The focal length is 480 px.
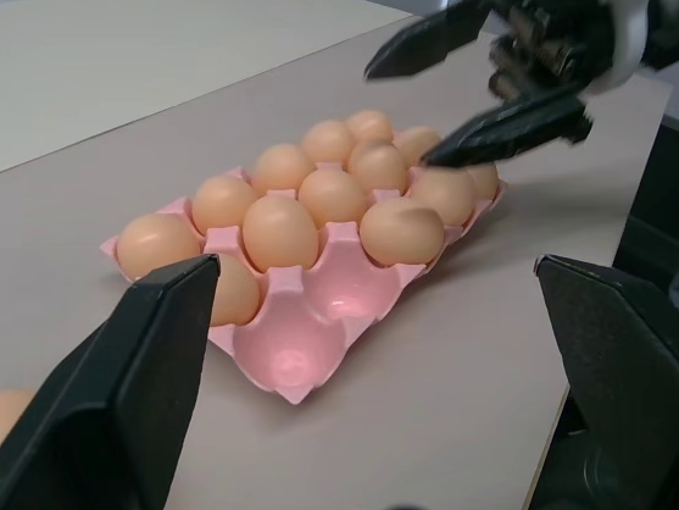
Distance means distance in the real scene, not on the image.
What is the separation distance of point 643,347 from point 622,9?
0.689 feet

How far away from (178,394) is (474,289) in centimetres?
22.2

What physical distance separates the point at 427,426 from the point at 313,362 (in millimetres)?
55

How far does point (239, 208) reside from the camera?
24.7 centimetres

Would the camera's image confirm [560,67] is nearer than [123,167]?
Yes

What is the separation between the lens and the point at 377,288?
9.39 inches

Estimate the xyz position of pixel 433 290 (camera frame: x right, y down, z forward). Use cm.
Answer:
(5.3, 2.0, 27.2)

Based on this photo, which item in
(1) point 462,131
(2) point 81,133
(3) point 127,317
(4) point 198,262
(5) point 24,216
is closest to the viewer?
(3) point 127,317

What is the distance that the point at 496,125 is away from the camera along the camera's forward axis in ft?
0.702

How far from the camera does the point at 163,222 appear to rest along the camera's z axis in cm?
23.4

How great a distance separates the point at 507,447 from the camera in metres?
0.201

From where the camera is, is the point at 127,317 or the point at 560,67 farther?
the point at 560,67

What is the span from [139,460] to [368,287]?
180mm

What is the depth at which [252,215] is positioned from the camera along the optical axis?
0.782 feet

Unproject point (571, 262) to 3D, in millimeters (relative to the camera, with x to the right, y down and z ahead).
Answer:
(45, 2, 94)

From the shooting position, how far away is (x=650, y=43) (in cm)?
23.2

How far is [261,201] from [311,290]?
0.053m

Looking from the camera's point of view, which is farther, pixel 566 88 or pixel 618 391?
pixel 566 88

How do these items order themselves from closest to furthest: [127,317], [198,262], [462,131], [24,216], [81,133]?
[127,317] < [198,262] < [462,131] < [24,216] < [81,133]

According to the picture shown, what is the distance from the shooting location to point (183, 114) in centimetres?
39.8

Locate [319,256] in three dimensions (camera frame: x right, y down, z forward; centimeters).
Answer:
(-1.0, 0.1, 25.1)

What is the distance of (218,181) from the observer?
0.258 meters

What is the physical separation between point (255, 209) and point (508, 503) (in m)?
0.169
